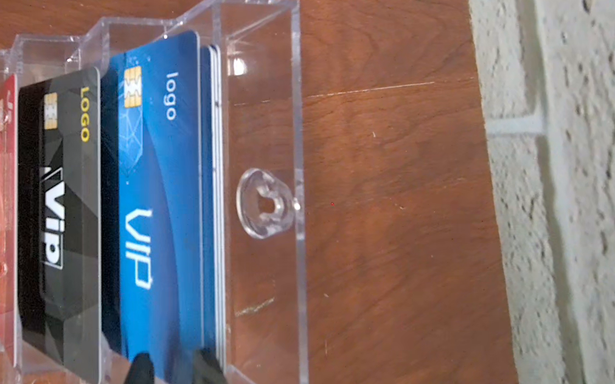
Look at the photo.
Work out how far the surface at (382,302) is from the camera's viewpoint. Give it in inches. A rough figure will do. 10 inches
How far does the credit card near (160,196) lie from the point of view of this shot in inches? A rough figure will do. 4 inches
What depth would a depth sensor at the camera report for the surface at (179,240) in inches? A rough figure will do. 4 inches
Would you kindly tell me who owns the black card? I can't tell from the photo who owns the black card.
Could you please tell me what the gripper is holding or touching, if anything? The dark gripper tips are at the lower end of the blue VIP card, but it isn't clear whether they are gripping it.
9 inches: is the surface at (162,211) farther than that from the camera? no
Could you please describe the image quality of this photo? Well lit, but slightly soft
